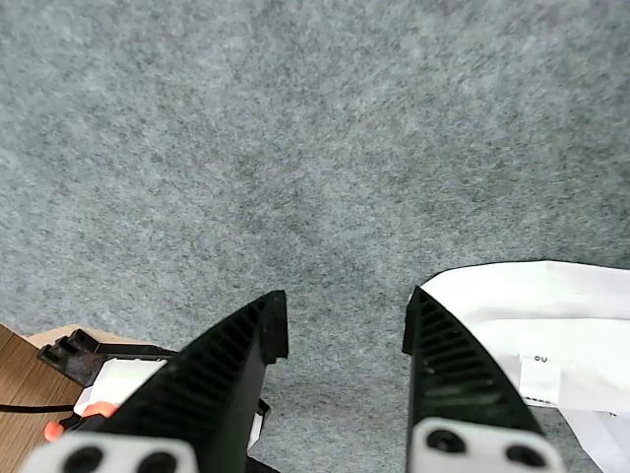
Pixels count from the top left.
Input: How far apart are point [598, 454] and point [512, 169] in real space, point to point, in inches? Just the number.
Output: 8.4
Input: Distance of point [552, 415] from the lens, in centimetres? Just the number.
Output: 25.2
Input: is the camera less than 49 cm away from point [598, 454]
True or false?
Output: true
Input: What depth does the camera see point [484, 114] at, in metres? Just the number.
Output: 0.148
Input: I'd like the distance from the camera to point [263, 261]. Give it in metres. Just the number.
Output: 0.199
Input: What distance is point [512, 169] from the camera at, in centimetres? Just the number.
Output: 16.0
